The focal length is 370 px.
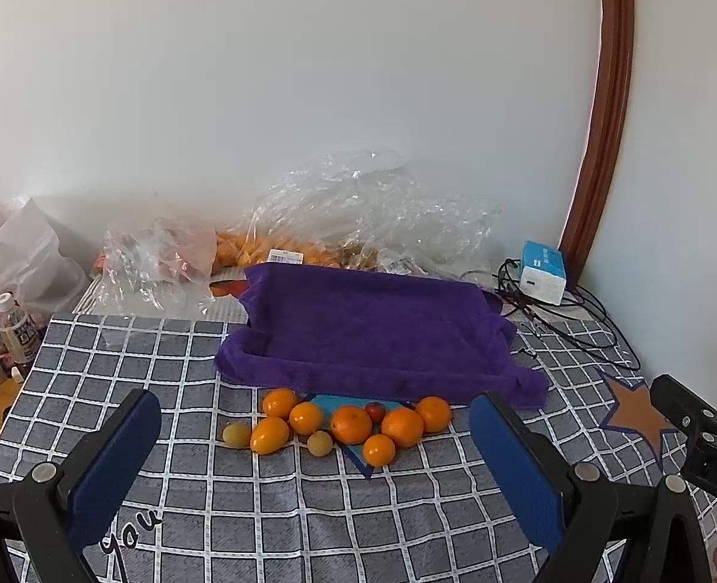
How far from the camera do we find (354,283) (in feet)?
1.809

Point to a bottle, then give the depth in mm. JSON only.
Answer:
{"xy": [15, 329], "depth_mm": 374}

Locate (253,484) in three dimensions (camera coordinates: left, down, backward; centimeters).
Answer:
(9.0, 17.4, -29.0)

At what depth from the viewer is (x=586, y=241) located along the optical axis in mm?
720

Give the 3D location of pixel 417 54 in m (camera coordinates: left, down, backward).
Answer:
(-0.110, -0.395, -0.528)

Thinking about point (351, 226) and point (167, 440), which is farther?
point (351, 226)

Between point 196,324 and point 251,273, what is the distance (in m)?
0.118

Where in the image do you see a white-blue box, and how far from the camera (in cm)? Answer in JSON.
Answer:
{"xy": [541, 274], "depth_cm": 61.1}

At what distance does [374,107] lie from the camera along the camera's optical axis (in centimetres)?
56.8

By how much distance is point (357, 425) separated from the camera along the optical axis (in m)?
0.339

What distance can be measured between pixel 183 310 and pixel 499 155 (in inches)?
24.09

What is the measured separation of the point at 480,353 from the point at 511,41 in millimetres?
553

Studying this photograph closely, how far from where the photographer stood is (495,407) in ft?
0.330

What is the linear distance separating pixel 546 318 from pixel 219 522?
0.572 m

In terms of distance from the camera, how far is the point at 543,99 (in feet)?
1.956

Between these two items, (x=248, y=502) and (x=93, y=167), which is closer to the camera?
(x=248, y=502)

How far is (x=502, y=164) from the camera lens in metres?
0.657

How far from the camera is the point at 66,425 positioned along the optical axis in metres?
0.277

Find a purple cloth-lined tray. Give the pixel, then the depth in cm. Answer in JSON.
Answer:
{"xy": [369, 332], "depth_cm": 48.9}

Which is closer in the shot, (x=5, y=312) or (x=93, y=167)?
(x=5, y=312)
